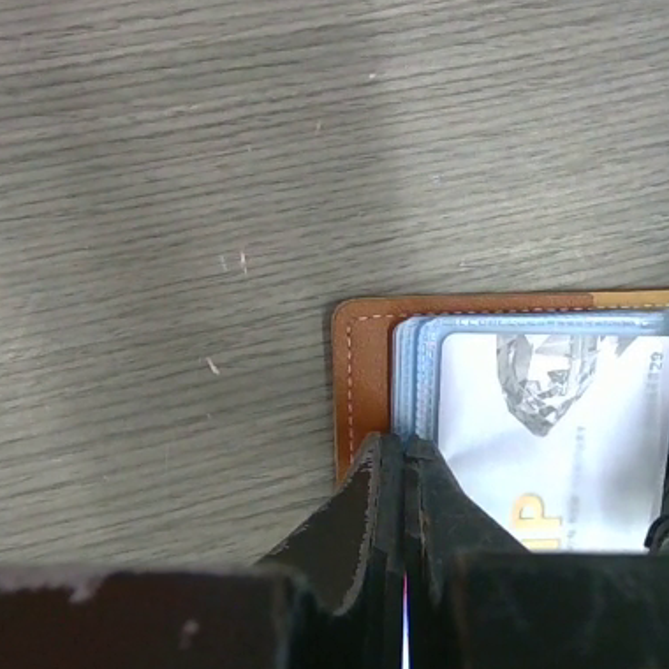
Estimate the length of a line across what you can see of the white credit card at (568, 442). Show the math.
Physical span: about 5.4 cm
Edges: (437, 437), (667, 446)
Span in the image = sqrt((667 - 437)^2 + (446 - 437)^2) = 230 px
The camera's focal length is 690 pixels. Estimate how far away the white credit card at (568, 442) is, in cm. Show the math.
Depth = focal length * physical span / span in the image = 690 * 5.4 / 230 = 16.2 cm
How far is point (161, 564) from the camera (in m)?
0.152
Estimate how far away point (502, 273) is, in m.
0.152
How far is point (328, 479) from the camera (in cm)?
15.5
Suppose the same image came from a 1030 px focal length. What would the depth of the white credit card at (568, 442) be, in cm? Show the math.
Depth = focal length * physical span / span in the image = 1030 * 5.4 / 230 = 24.2 cm
